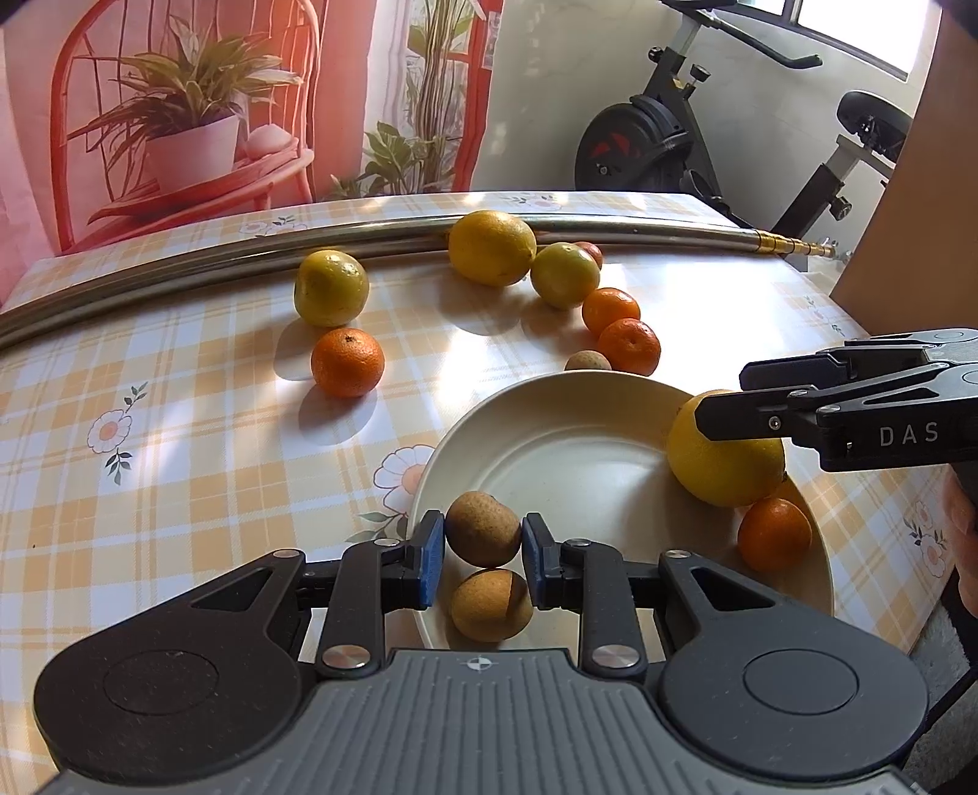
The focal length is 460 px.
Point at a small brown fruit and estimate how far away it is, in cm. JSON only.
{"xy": [483, 528], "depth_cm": 14.2}
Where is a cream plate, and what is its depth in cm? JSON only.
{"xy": [612, 391], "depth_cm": 23.1}
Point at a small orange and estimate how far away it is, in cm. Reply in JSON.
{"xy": [774, 534], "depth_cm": 17.1}
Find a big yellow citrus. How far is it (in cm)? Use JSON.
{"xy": [724, 456], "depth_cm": 18.0}
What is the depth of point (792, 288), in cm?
43.4
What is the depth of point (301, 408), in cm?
22.4
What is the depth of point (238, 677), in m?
0.050
